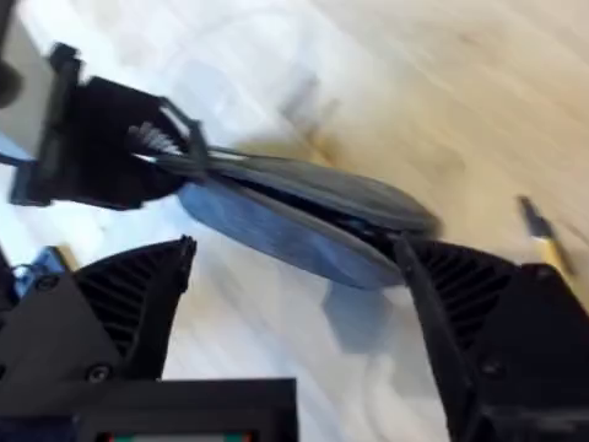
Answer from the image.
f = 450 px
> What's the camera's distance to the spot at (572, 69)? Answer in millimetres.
Approx. 329mm.
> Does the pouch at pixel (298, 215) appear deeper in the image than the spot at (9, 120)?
Yep.
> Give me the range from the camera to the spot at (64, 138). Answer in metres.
Approx. 0.28m.
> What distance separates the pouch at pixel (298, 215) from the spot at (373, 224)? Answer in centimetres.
Approx. 5cm.
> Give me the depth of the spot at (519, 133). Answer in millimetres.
Approx. 340mm.
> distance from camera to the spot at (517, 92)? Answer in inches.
Approx. 13in.
